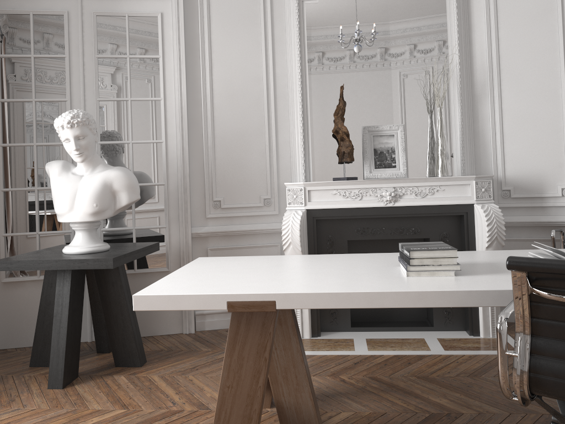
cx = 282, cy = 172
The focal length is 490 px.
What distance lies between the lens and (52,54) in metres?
3.71

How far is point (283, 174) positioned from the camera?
13.2 feet

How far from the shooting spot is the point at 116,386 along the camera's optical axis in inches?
112

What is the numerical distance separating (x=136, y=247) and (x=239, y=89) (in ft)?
4.96

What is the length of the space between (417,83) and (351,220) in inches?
48.3

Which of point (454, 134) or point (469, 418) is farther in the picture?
point (454, 134)

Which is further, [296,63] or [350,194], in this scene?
[296,63]

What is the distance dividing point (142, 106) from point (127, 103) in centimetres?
11

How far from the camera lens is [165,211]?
3.81 meters

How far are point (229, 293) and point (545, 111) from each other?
3.05 m

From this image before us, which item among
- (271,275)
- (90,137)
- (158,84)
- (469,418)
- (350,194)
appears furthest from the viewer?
(158,84)

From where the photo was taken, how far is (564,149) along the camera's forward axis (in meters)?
3.66

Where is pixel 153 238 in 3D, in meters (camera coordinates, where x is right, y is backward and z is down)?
(-1.00, -3.79, 0.52)

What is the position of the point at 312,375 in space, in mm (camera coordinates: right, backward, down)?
(178, -2885, 1199)

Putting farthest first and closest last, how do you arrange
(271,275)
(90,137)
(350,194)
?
(350,194) → (90,137) → (271,275)

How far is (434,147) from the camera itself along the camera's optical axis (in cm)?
388

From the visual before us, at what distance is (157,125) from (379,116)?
1764mm

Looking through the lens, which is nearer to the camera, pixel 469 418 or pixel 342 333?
pixel 469 418

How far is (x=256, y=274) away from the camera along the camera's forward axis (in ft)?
7.03

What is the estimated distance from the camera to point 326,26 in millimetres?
3986

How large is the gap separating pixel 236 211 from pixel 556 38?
2788 millimetres

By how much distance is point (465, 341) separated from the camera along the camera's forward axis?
132 inches

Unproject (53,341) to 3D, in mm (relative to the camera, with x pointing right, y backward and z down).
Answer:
(-1356, -2891, 1002)
